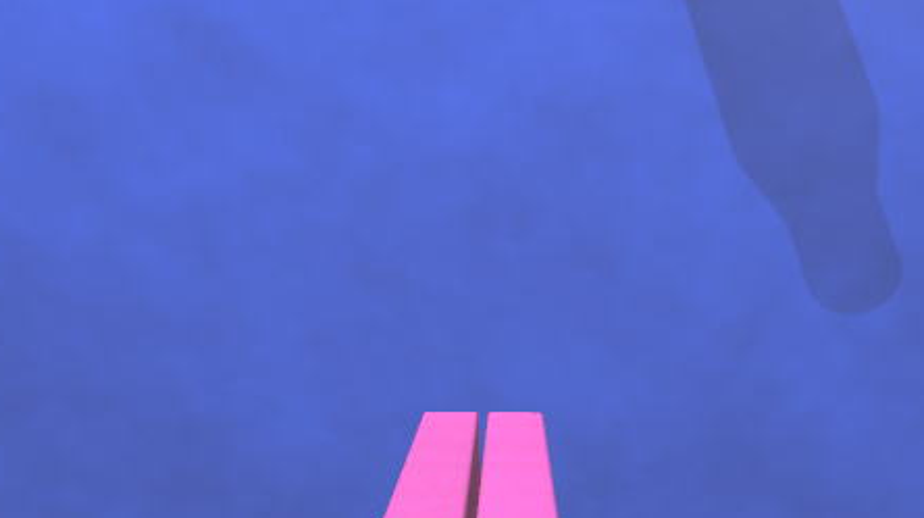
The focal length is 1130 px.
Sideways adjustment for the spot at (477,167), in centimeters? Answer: left: 3.0 cm
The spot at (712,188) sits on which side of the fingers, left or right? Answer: right
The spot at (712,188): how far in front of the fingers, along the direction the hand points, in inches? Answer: 13.4 in
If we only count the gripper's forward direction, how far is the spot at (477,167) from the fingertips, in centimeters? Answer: 33.9 cm
